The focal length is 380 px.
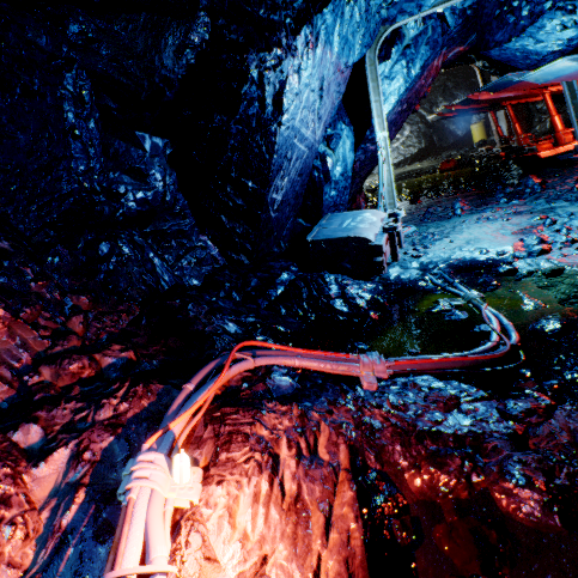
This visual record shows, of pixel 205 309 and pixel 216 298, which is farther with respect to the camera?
pixel 216 298

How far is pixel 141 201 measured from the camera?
400cm

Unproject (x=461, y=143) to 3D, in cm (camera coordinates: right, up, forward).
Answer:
(978, 849, 2228)

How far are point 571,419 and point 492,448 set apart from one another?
536mm

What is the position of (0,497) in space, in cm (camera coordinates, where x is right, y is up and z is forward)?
(-133, -95, 174)

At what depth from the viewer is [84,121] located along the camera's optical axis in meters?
3.15

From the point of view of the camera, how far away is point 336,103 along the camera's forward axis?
6.57 metres

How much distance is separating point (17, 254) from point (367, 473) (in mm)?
2898

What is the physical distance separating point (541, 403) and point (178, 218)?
4.01 meters

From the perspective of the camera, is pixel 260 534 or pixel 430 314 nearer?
pixel 260 534

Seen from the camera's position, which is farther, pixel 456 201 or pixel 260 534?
pixel 456 201

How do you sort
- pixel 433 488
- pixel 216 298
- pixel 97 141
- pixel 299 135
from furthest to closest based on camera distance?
pixel 299 135
pixel 216 298
pixel 97 141
pixel 433 488

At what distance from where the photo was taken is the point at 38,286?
284cm

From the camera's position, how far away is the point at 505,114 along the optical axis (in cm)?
1742

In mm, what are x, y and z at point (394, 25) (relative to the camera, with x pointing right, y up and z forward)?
(1775, 4501, 6320)

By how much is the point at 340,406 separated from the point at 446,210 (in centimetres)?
702

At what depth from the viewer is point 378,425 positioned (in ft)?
8.81

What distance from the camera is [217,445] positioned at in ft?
7.46

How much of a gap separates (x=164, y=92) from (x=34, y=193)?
1.60 m

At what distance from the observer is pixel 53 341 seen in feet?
9.11

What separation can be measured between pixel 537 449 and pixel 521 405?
1.05 ft

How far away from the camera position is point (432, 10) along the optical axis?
617 centimetres

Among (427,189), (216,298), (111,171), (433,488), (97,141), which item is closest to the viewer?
(433,488)
